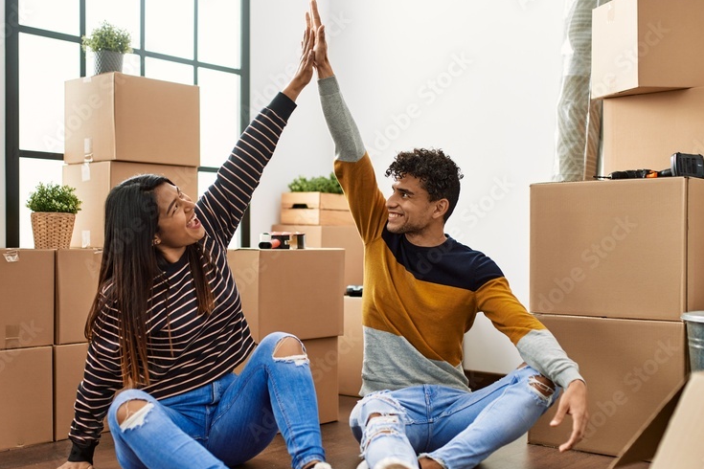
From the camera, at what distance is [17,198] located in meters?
3.23

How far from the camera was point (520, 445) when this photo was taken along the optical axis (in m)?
2.63

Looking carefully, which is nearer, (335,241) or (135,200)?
(135,200)

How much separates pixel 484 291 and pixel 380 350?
32 cm

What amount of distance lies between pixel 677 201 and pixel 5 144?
2.37 m

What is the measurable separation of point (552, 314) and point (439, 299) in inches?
21.2

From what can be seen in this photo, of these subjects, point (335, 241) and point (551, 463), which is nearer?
point (551, 463)

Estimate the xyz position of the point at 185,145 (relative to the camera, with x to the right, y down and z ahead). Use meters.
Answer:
(-0.62, -0.33, 3.15)

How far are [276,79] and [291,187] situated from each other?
0.55 meters

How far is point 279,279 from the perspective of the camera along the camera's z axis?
2.92 m

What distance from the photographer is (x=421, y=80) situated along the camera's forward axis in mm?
4107

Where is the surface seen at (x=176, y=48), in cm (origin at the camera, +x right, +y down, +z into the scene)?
(-82, -87, 397)

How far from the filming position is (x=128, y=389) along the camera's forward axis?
1954mm

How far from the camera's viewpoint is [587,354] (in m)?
2.55

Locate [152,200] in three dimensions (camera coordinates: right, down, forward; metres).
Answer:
(-0.47, -0.08, 2.01)

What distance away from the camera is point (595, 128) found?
334 centimetres

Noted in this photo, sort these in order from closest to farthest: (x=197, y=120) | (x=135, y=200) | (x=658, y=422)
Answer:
1. (x=658, y=422)
2. (x=135, y=200)
3. (x=197, y=120)

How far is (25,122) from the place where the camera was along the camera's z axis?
3296 millimetres

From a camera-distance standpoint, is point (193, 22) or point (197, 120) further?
point (193, 22)

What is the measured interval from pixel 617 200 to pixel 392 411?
3.21ft

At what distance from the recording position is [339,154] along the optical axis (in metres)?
2.26

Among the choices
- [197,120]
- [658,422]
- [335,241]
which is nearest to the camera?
[658,422]

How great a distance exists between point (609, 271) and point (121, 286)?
4.65 feet
